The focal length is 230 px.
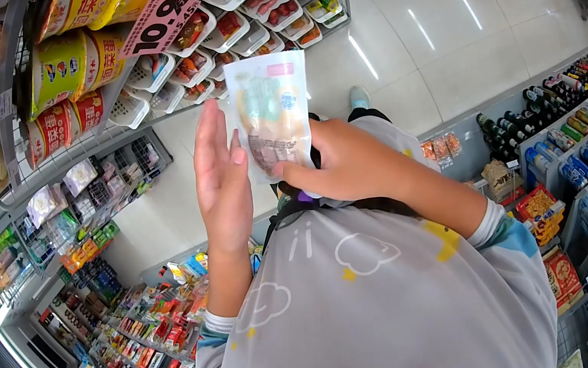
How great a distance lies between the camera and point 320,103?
124.2cm

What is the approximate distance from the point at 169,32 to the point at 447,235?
538mm

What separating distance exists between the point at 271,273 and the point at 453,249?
0.728ft

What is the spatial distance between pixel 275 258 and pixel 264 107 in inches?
7.49

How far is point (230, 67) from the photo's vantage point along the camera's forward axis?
24.2cm

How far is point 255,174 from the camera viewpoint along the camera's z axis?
1.054 ft

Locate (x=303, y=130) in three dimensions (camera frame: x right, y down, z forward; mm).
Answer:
(9, -52, 222)

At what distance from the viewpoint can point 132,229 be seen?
229.5 cm

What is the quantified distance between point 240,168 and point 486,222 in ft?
1.018

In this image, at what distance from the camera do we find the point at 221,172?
229 millimetres

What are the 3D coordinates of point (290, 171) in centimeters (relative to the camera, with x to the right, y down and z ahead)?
(-0.3, -1.2, 22.9)

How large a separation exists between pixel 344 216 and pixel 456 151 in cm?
113.8

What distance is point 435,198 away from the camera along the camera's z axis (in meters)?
0.226

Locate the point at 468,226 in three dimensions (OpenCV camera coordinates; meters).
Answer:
(0.220, 0.052, 0.231)

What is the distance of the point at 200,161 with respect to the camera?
22.0 centimetres

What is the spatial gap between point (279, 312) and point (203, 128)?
20.5 cm

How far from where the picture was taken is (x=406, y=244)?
0.701 feet

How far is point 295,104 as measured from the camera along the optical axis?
208 mm
